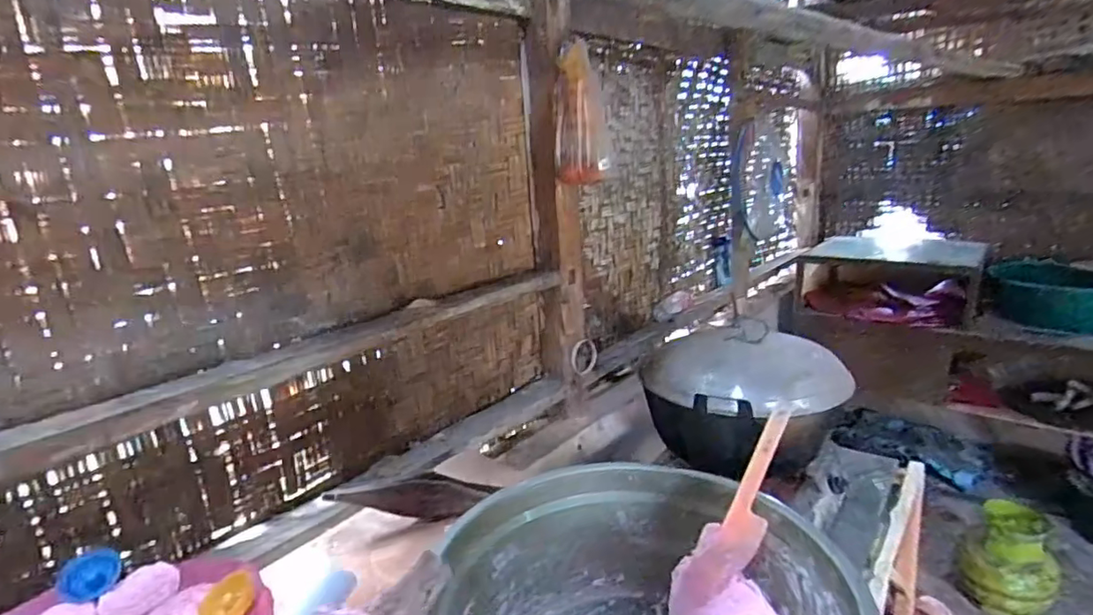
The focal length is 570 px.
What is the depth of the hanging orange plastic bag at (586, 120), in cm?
120.9
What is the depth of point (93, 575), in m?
0.691
